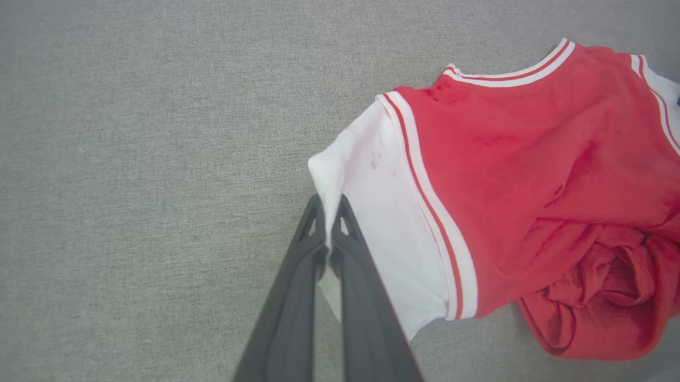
<question>Would you say the spot at pixel (150,112) is behind the spot at pixel (557,95), depth-wise, from the camera's view?</question>
<answer>nope</answer>
<question>Okay, the spot at pixel (172,226) versus the spot at pixel (484,70): which one's closer to the camera?</question>
<answer>the spot at pixel (172,226)</answer>
<question>From the viewpoint of this shot, is the spot at pixel (222,93) under 0.3 m away?</question>
<answer>yep</answer>
<question>What's the spatial distance between the spot at pixel (150,112) and the spot at pixel (511,109)? I need it in meters. A rough figure will do.</question>
<answer>0.28 m</answer>
